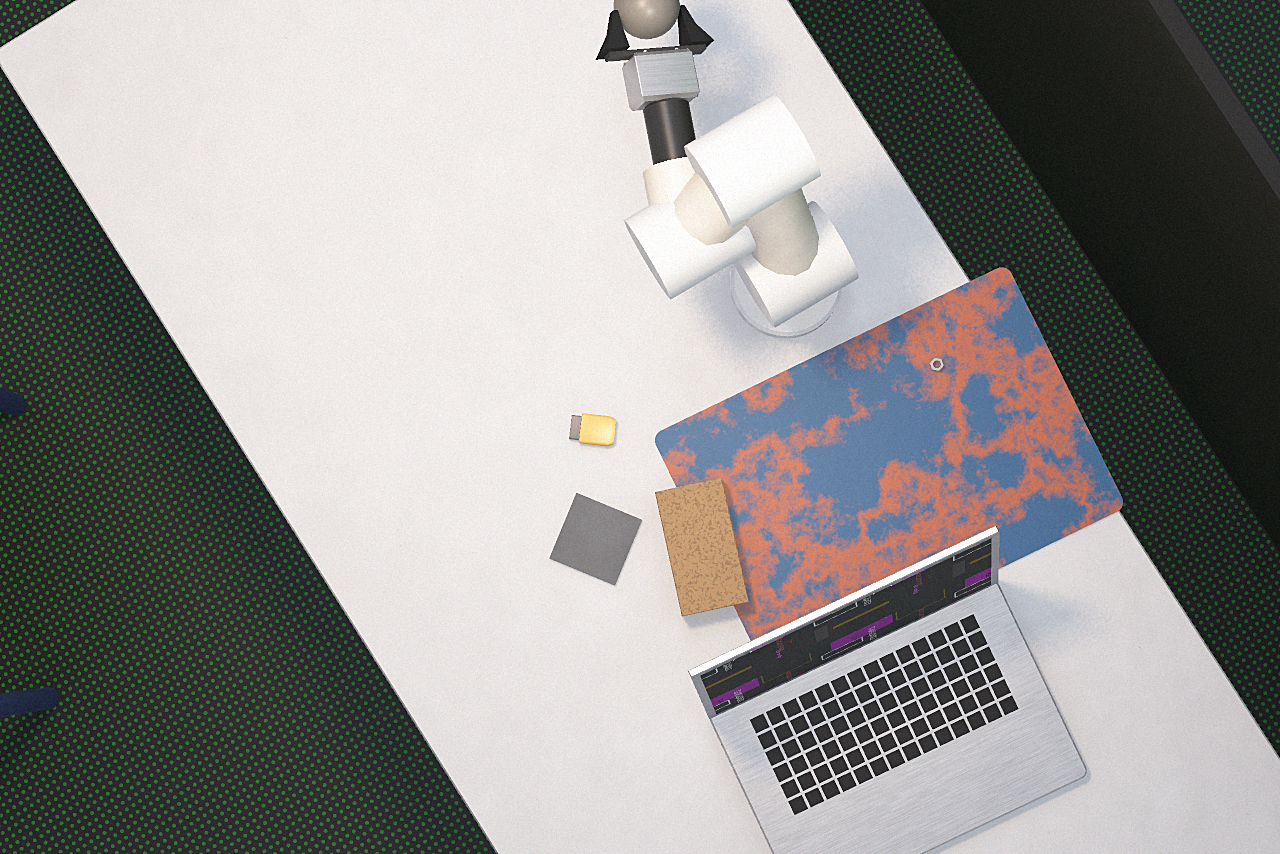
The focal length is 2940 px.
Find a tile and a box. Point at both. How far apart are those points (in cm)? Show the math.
Tile: at (595, 539), depth ≈ 313.3 cm
Box: at (701, 547), depth ≈ 310.3 cm
Difference in the image plane ≈ 11.3 cm
Depth difference = 313.3 - 310.3 = 3.0 cm
Straight-line distance = √(difference in the image plane² + depth difference²) = √(11.3² + 3.0²) = 11.7 cm
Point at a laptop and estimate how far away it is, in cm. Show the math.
Location: (891, 713)
Opposite edges: (743, 791), (1032, 655)
Size in pixels = √((1032 - 743)² + (791 - 655)²) = 319 px
Physical size ≈ 34.0 cm
Depth = focal length × physical size / size in pixels = 2940 × 34.0 / 319 = 313.4 cm
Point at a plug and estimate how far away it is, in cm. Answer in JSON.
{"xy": [593, 429], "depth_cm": 313.3}
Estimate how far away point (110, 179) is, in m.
3.162
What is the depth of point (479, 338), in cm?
315.1
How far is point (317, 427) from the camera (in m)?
3.145
